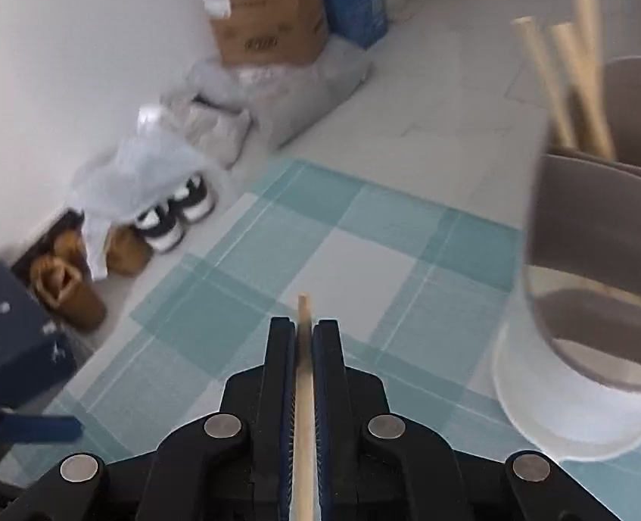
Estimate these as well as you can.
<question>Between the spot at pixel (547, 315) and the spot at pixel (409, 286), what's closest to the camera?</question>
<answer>spot at pixel (547, 315)</answer>
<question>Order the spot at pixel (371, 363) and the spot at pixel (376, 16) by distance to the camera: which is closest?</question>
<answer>spot at pixel (371, 363)</answer>
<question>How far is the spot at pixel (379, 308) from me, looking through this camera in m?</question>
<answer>0.305</answer>
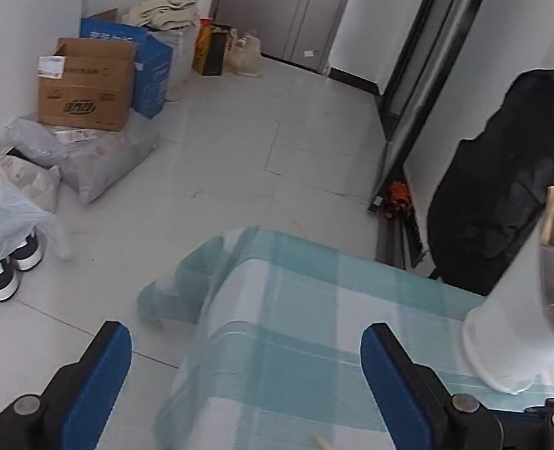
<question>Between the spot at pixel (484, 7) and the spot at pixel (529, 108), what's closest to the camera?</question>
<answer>spot at pixel (529, 108)</answer>
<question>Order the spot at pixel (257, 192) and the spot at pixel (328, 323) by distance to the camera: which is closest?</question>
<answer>spot at pixel (328, 323)</answer>
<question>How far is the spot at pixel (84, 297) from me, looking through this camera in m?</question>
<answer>0.707</answer>
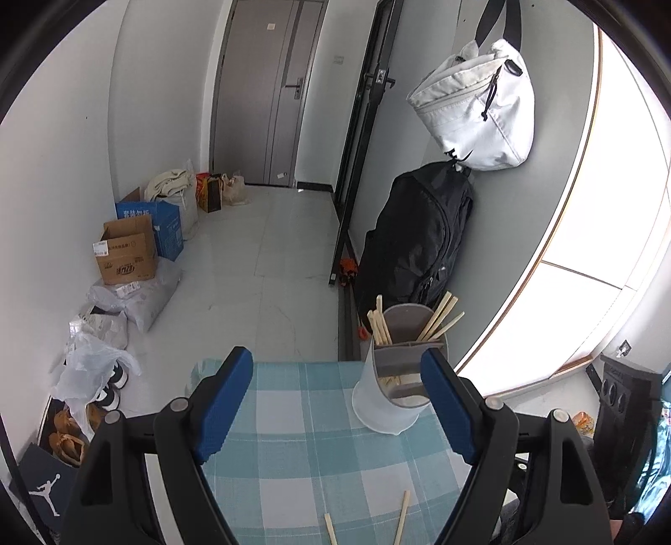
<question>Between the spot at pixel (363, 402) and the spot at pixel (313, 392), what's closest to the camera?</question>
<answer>spot at pixel (363, 402)</answer>
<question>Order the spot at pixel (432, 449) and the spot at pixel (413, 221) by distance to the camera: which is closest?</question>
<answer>spot at pixel (432, 449)</answer>
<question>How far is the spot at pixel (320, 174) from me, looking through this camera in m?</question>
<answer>2.372</answer>
